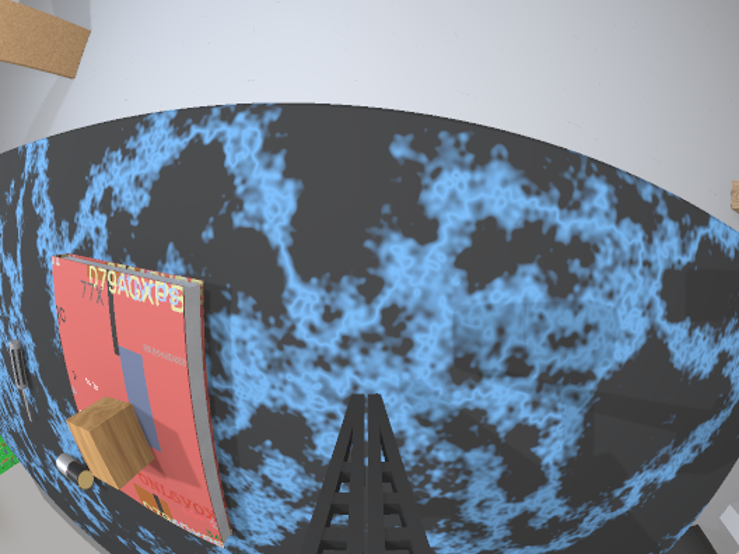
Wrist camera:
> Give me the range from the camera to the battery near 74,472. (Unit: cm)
Its depth is about 18.9 cm.
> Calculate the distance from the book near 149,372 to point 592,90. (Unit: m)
Straight line: 1.090 m.
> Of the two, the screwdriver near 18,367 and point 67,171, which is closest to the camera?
The nearer one is point 67,171.
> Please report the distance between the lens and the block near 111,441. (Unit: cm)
About 12.1 cm from the camera.
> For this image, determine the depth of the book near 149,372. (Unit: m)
The book near 149,372 sits about 0.136 m away.
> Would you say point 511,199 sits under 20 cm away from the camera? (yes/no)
Yes
